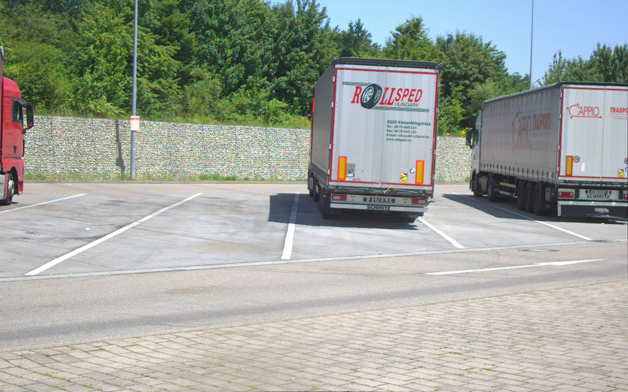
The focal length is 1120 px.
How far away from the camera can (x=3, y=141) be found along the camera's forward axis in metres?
27.6

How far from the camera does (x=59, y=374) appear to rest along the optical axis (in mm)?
7437

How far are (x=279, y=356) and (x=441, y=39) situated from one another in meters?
64.3

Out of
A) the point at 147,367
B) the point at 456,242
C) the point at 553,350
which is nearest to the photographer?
the point at 147,367

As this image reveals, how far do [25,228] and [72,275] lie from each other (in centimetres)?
739

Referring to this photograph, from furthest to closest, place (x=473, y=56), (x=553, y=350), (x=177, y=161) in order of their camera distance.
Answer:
(x=473, y=56) > (x=177, y=161) > (x=553, y=350)

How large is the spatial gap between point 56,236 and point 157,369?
1405cm

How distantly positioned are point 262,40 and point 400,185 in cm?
3217

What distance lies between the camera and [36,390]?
6985 millimetres

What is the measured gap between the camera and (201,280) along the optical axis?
15.1 metres

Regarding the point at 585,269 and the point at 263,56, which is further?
the point at 263,56

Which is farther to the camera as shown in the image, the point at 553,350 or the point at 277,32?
the point at 277,32

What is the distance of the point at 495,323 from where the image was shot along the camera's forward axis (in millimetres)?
10233

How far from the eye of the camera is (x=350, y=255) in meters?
20.1

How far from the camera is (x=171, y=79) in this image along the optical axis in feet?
173

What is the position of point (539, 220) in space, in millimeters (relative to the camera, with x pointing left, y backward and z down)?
(-6549, -32304, 812)

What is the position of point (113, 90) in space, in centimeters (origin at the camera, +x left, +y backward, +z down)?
(896, -5067, -458)

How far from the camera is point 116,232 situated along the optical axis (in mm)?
22578

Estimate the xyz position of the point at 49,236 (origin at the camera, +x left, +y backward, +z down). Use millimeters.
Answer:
(4942, -21086, 833)

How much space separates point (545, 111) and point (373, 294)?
2317 cm

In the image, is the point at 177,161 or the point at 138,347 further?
the point at 177,161

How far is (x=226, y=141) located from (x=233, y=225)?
27.0 meters

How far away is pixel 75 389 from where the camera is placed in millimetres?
6978
